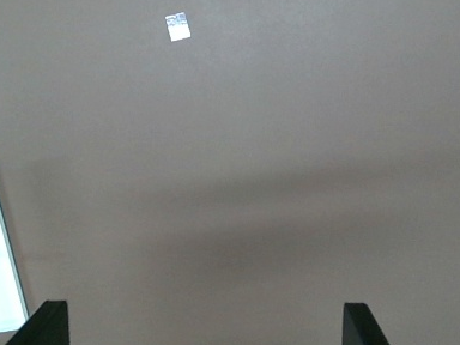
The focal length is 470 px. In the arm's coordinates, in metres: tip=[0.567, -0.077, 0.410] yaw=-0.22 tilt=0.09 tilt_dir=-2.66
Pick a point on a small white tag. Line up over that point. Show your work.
Small white tag: pixel (179, 29)
Where the gripper would land: (251, 138)
Error right in the picture ≈ -0.085 m
Error up in the picture ≈ 0.134 m
Picture right, in the arm's axes = (cos(yaw), sin(yaw)) = (cos(-0.22), sin(-0.22)) = (0.976, -0.218)
Picture up, in the arm's axes = (-sin(yaw), cos(yaw)) = (0.218, 0.976)
Move = error right × picture right + error up × picture up = -0.085 × (0.976, -0.218) + 0.134 × (0.218, 0.976) = (-0.054, 0.149) m
Goal = tip + move = (0.567, -0.077) + (-0.054, 0.149) = (0.513, 0.072) m
Distance to move = √((-0.054)² + 0.149²) = 0.158 m
Already lined up (within 0.02 m)? 0.158 ≥ 0.02, so no
